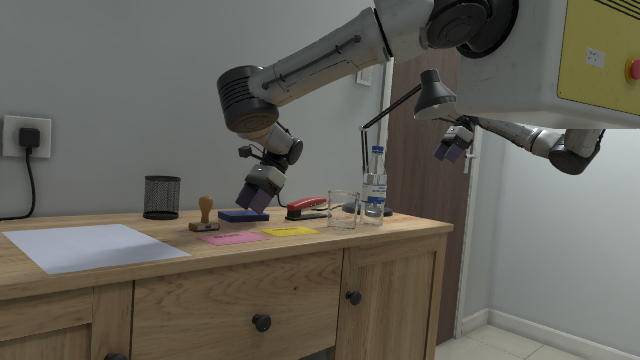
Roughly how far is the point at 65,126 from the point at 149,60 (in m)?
0.254

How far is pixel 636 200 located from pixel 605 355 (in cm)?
81.4

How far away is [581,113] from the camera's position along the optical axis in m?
0.657

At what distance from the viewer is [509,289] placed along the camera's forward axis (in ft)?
8.449

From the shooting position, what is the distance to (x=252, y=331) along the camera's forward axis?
822 millimetres

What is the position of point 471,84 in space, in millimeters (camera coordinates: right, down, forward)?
(256, -161, 724)

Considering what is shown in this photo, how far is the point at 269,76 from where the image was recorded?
28.88 inches

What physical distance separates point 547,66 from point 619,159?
6.513 feet

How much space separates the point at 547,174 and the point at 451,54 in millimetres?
948

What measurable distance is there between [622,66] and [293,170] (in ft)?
3.121

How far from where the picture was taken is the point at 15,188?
90.0 centimetres

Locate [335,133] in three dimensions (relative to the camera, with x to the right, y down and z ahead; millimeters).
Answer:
(56, -169, 1555)

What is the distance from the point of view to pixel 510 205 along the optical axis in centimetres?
257.5

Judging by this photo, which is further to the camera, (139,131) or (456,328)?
(456,328)

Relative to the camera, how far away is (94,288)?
0.612 metres

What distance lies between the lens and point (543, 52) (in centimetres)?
61.4

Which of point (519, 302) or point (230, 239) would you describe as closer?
point (230, 239)

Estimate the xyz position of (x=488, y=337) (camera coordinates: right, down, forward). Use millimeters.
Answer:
(966, 903, 2456)

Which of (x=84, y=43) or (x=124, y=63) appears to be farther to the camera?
(x=124, y=63)

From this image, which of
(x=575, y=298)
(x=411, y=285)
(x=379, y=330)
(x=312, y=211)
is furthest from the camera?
(x=575, y=298)

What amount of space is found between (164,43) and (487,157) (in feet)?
6.321

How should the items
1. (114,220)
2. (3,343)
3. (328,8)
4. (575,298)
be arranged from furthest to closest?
(575,298) > (328,8) > (114,220) > (3,343)

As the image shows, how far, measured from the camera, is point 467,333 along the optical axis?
97.54 inches
